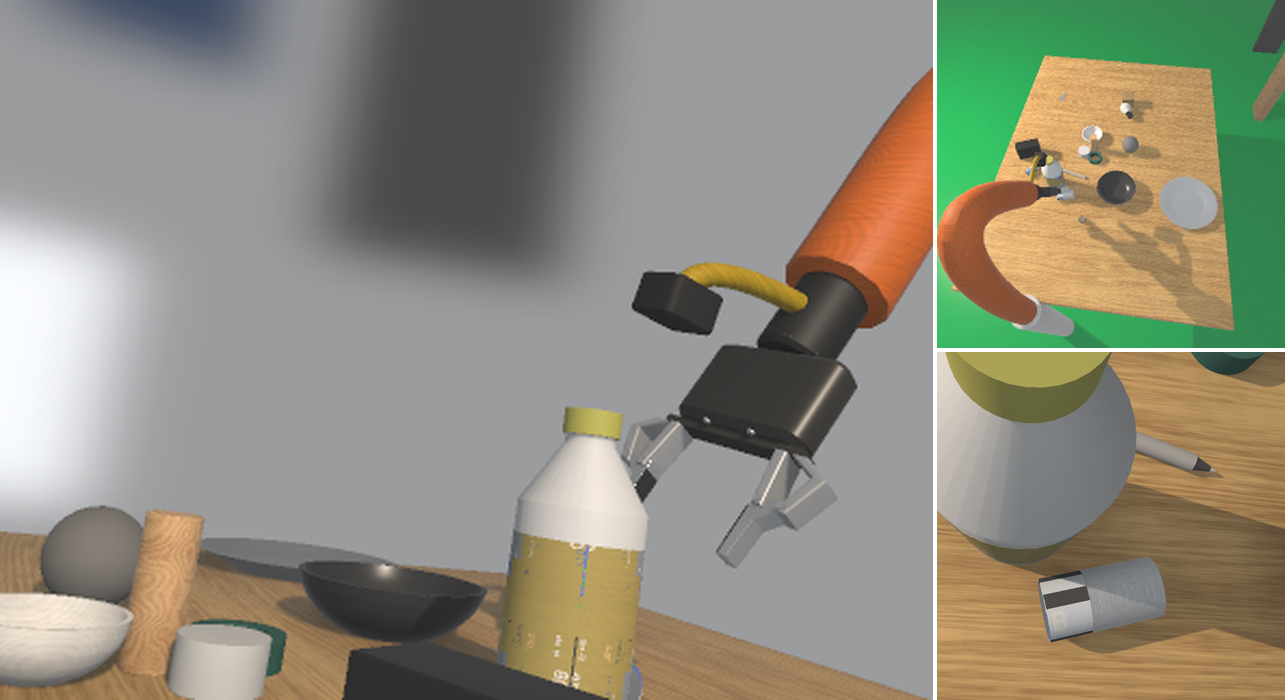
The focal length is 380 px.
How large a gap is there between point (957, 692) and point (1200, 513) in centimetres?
17.3

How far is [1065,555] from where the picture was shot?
0.716 ft

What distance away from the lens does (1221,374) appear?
0.861ft

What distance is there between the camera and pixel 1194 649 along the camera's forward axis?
0.228 m

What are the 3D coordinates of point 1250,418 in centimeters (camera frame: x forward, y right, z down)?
(26.3, 9.2, -7.2)

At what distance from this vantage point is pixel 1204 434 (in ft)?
0.828

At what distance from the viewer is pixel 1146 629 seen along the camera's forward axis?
223 mm

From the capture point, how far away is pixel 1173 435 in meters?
0.247

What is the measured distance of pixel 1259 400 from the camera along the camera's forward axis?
0.874 ft

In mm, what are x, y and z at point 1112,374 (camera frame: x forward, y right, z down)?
(101, 0, -40)

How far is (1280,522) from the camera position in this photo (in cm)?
25.6

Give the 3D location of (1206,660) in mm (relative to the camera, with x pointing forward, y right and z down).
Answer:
(229, 56, 79)

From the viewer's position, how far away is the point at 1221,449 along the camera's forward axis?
0.254m
